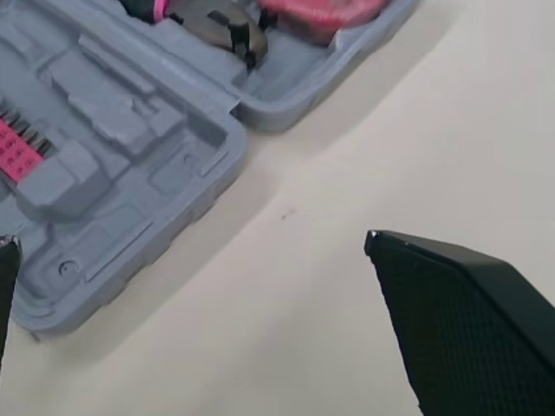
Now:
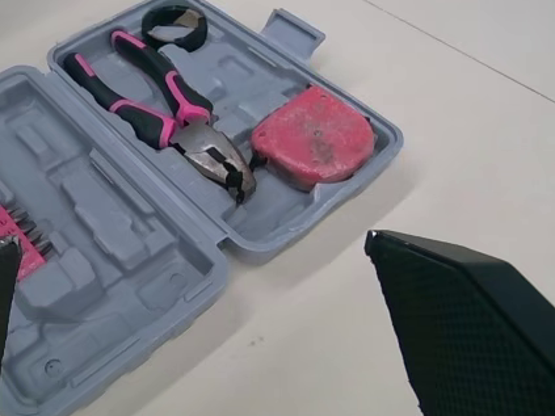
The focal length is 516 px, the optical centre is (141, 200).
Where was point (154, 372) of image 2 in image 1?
[176, 259]
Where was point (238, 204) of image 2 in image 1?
[249, 67]
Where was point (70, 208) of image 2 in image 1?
[64, 101]
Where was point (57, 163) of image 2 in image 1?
[46, 59]
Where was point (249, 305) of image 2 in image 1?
[275, 175]
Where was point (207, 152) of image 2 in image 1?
[209, 17]
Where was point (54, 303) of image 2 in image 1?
[58, 200]
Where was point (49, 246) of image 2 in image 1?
[46, 143]
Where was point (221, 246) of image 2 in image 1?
[234, 113]
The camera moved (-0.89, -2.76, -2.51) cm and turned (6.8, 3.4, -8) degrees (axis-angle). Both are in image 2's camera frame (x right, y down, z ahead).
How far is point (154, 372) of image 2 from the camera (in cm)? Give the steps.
Same point in image 1: (176, 259)
Lens distortion: small
Without the rotation = (176, 259) rotated by (-6.8, -3.4, 8) degrees = (133, 324)
Shift in y = 324 − 372 = -48 px
Pixels from centre = 324 − 200 = 124 px
Depth = (focal length × move down − pixels from centre × move ahead) / shift = (516 × (-2.76) − 124 × (-2.51)) / (-48) = (-1424.16 − (-311.24)) / (-48) = -1112.92 / (-48) = 23.2 cm
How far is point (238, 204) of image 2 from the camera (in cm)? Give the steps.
Same point in image 1: (249, 67)
Lens distortion: small
Without the rotation = (249, 67) rotated by (-6.8, -3.4, 8) degrees = (228, 145)
Shift in y = 145 − 204 = -59 px
Pixels from centre = 145 − 200 = -55 px
Depth = (focal length × move down − pixels from centre × move ahead) / shift = (516 × (-2.76) − (-55) × (-2.51)) / (-59) = (-1424.16 − 138.05) / (-59) = -1562.21 / (-59) = 26.5 cm
